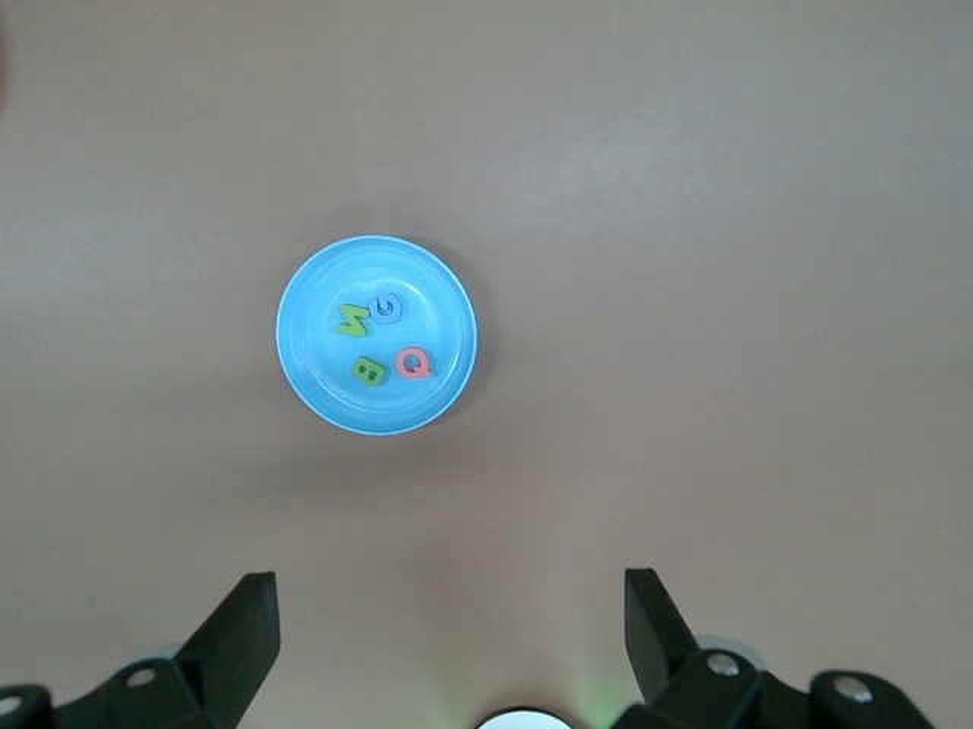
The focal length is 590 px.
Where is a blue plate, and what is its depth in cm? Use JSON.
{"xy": [376, 322], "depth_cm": 59.6}
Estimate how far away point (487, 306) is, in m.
0.60
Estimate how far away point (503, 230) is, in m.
0.58
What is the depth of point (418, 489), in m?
0.63
